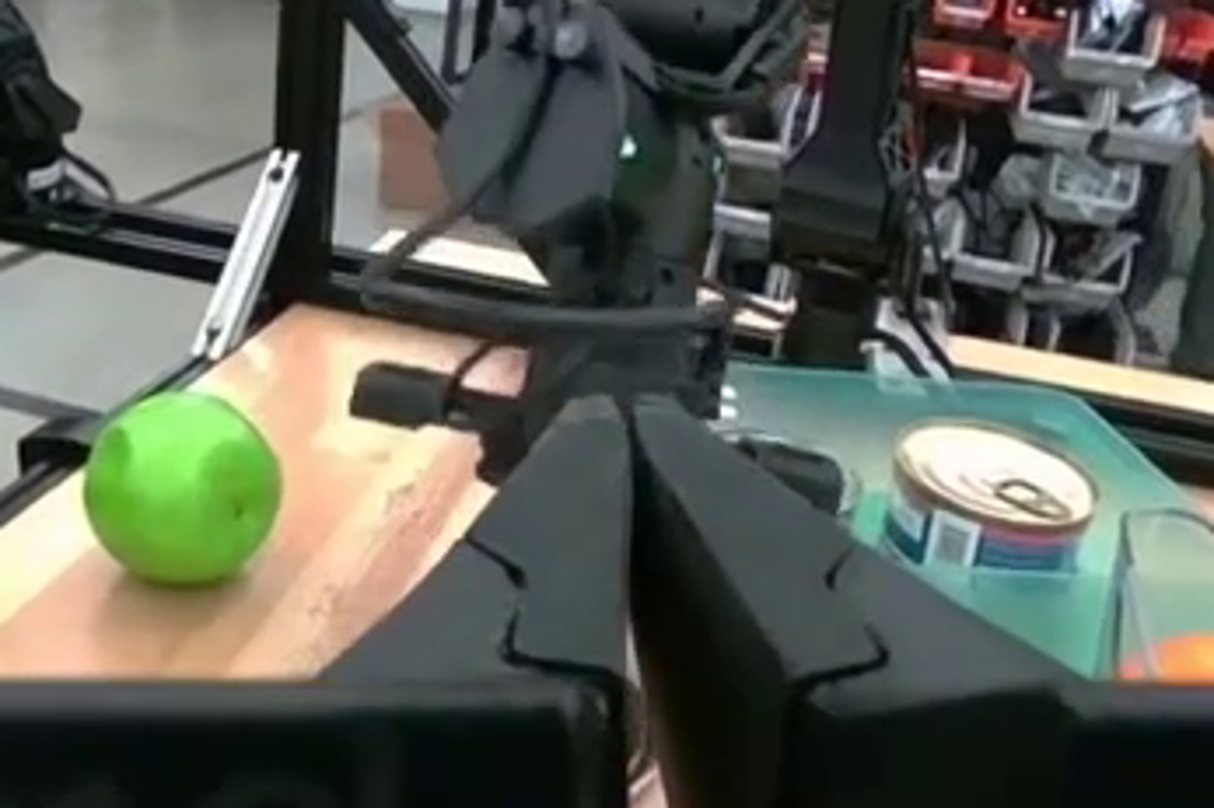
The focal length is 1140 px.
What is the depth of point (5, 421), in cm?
213.4
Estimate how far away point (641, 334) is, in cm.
38.4
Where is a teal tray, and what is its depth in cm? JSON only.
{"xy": [837, 414], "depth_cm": 61.6}
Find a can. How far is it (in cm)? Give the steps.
Pixel: (995, 501)
Endpoints: (894, 489), (1096, 507)
Size in pixels = √((1096 - 894)² + (507 - 489)²) = 203 px
Physical size ≈ 8.1 cm
Depth = focal length · physical size / size in pixels = 1140 · 8.1 / 203 = 45.5 cm
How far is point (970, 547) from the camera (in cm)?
47.2
